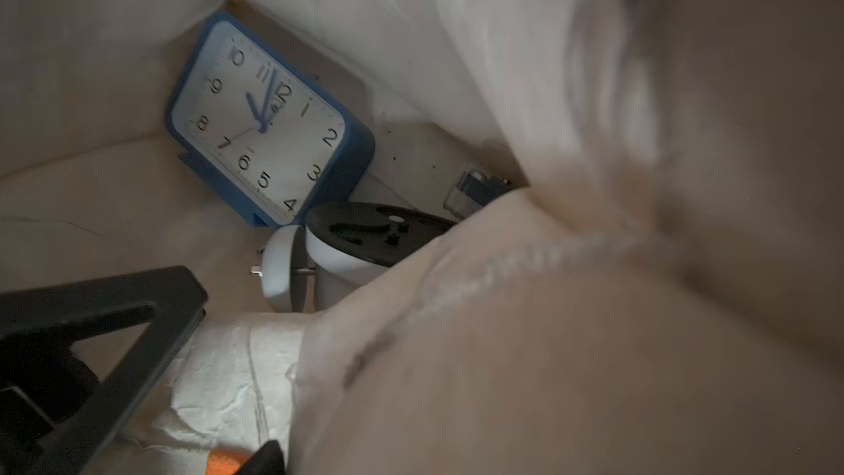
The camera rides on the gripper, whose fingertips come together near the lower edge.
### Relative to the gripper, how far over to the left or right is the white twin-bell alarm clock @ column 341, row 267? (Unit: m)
From here, 0.035 m to the left.

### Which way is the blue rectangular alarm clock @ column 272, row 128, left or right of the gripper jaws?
It's left for the blue rectangular alarm clock @ column 272, row 128.

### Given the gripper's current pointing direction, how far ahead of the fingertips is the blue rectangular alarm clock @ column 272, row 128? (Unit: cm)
About 20.4 cm along the axis.

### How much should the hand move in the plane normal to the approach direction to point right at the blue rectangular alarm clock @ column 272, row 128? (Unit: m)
To line the gripper up with the blue rectangular alarm clock @ column 272, row 128 in its own frame, it should move 0.112 m to the left and 0.076 m up.

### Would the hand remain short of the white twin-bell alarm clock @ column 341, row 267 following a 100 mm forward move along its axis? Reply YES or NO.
NO

